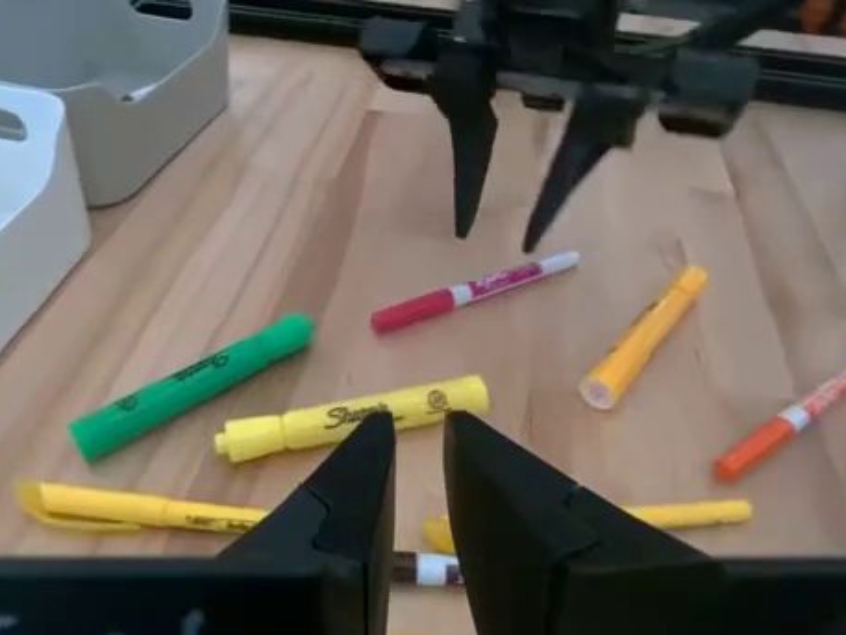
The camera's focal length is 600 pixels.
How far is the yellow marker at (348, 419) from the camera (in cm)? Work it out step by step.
Actual size: about 12.2 cm
Edge pixels: (214, 445), (485, 393)
Size in pixels = sqrt((485 - 214)^2 + (445 - 393)^2) = 276 px
Distance from the camera = focal length * actual size / size in pixels = 600 * 12.2 / 276 = 26.5 cm
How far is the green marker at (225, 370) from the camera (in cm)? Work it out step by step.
Actual size: about 11.8 cm
Edge pixels: (76, 445), (313, 326)
Size in pixels = sqrt((313 - 76)^2 + (445 - 326)^2) = 265 px
Distance from the camera = focal length * actual size / size in pixels = 600 * 11.8 / 265 = 26.7 cm
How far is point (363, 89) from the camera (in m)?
0.502
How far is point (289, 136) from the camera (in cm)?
44.9
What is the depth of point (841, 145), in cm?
47.3
